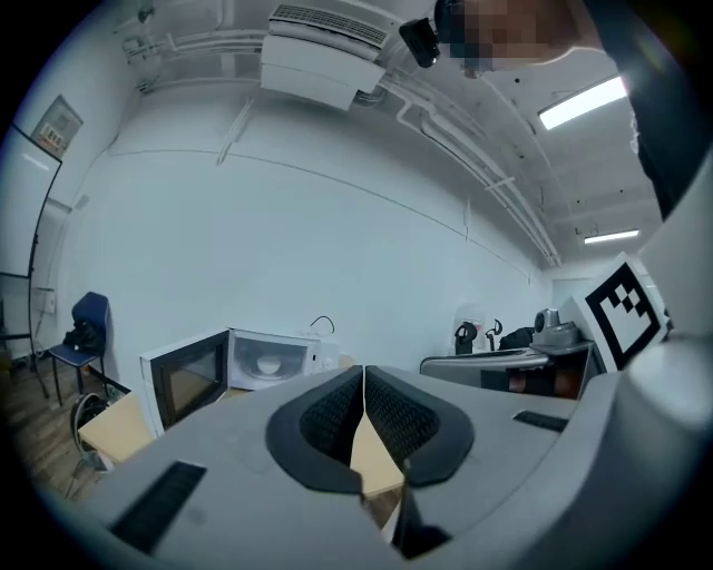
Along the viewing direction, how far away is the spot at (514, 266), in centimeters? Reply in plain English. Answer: The spot at (514, 266) has a depth from the camera of 231 cm.
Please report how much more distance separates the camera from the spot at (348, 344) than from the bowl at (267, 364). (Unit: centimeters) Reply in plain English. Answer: From the viewpoint, the spot at (348, 344) is farther than the bowl at (267, 364) by approximately 62 cm.
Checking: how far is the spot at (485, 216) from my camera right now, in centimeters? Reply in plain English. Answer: The spot at (485, 216) lies at roughly 200 cm from the camera.
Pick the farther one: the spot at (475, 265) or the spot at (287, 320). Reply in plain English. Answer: Of the spot at (475, 265) and the spot at (287, 320), the one sitting further away is the spot at (475, 265).
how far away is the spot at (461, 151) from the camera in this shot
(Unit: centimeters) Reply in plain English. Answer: The spot at (461, 151) is at a depth of 125 cm.
